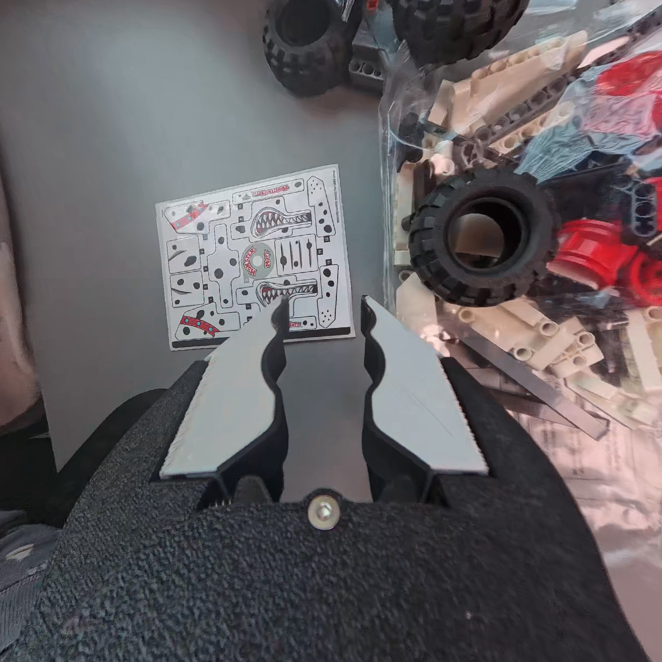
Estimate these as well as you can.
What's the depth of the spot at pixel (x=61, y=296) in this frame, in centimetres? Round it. Close to 23 cm.
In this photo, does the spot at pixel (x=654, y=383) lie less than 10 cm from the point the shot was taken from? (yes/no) No
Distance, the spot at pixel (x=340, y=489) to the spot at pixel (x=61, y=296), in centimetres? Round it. Close to 26 cm.
